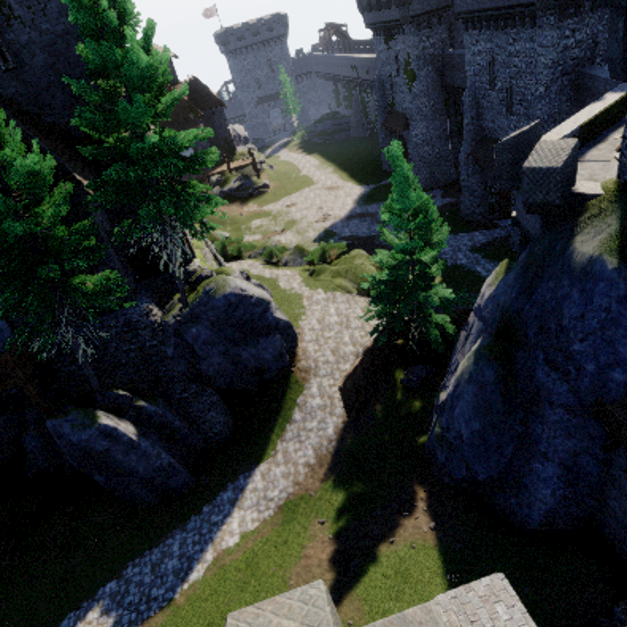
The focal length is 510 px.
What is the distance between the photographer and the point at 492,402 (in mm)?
18672

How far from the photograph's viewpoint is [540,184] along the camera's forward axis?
18031mm

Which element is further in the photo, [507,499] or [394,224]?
[394,224]

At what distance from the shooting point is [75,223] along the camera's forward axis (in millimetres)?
21787

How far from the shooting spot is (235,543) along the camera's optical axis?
21.0m

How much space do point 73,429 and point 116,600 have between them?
7408 millimetres

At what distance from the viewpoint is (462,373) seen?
20061 mm

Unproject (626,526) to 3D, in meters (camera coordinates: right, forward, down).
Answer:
(10.19, 15.66, 6.94)

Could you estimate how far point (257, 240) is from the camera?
165 ft

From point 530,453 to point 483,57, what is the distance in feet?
98.3

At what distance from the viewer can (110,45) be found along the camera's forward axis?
18.6 m

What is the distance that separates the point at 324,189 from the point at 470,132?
21.7 metres

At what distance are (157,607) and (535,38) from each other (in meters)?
35.6

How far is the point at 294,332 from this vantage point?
91.5 feet

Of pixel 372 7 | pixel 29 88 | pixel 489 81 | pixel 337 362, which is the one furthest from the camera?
pixel 372 7

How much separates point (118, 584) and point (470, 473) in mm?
15620

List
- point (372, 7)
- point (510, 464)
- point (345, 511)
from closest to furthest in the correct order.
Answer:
point (510, 464), point (345, 511), point (372, 7)

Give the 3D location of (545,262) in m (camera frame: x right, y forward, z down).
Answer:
(8.11, 18.03, -1.68)

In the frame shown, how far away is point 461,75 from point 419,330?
28490 mm

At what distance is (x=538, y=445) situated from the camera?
1731cm

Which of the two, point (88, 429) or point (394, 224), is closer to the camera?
point (88, 429)

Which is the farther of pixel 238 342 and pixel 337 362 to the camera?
pixel 337 362

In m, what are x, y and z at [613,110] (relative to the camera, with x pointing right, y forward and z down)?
(13.63, 24.26, -9.03)
